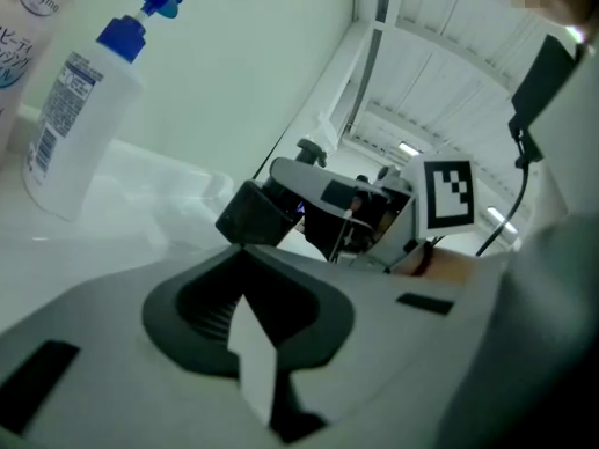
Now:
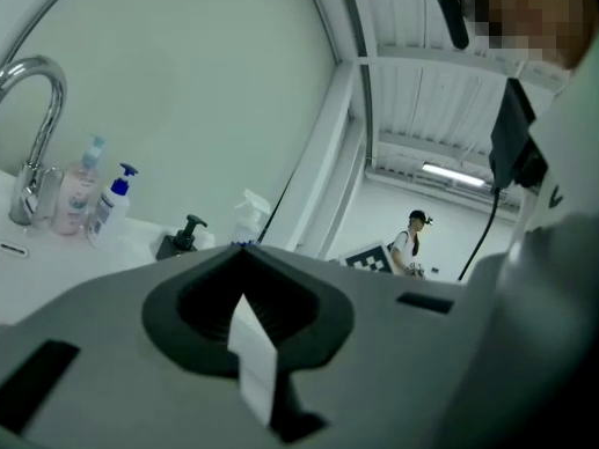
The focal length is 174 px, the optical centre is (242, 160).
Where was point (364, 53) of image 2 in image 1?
[382, 18]
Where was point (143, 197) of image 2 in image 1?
[128, 118]
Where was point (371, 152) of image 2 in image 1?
[353, 119]
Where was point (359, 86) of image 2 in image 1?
[367, 50]
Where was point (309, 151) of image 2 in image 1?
[312, 101]
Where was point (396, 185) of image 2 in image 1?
[368, 156]
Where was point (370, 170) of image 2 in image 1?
[347, 136]
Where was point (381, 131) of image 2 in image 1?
[370, 101]
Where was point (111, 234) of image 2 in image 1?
[86, 169]
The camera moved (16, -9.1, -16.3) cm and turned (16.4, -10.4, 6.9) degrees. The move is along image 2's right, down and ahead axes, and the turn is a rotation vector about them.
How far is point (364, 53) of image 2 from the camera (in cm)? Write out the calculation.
In image 1: (382, 18)
Lens distortion: too large to triangulate
Estimated depth ≈ 144.5 cm
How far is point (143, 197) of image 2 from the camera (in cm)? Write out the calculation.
In image 1: (128, 118)
Lens distortion: too large to triangulate
Estimated depth ≈ 56.9 cm
